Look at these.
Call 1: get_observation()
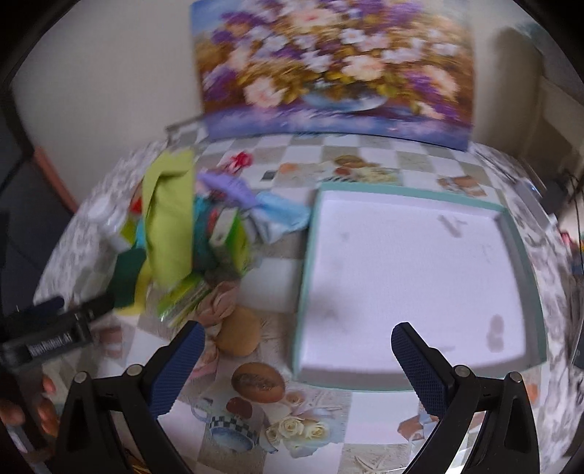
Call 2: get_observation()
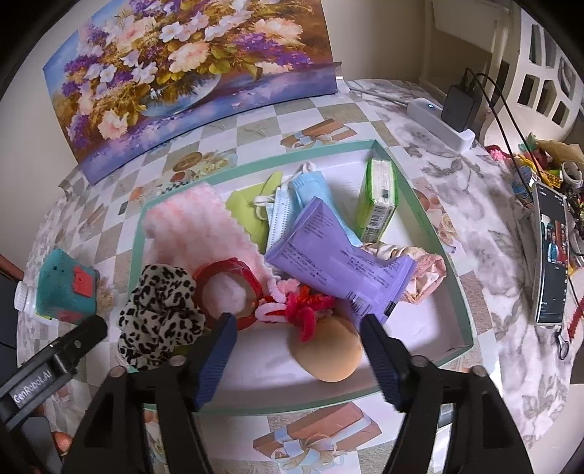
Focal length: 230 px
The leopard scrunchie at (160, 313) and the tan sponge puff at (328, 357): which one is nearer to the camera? The leopard scrunchie.
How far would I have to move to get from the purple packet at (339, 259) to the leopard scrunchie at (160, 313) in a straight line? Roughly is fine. Approx. 12 cm.
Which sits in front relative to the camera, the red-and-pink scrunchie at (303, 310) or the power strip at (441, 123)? The red-and-pink scrunchie.
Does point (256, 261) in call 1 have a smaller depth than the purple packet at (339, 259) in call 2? Nope.
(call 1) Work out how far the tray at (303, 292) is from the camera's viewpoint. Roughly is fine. Approx. 20 cm.
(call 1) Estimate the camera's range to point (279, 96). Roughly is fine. Approx. 36 cm.
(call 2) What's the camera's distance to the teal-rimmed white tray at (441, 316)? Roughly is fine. Approx. 16 cm.
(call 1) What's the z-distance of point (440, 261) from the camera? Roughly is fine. Approx. 22 cm.
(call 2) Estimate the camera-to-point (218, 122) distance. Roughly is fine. Approx. 33 cm.
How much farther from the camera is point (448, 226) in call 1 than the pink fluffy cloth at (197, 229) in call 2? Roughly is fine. 8 cm.
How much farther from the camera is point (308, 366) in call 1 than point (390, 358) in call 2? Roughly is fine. 11 cm.
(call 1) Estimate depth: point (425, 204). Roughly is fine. Approx. 26 cm.
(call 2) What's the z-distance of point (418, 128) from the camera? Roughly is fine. Approx. 27 cm.
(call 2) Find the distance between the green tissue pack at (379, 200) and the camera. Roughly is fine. Approx. 14 cm.
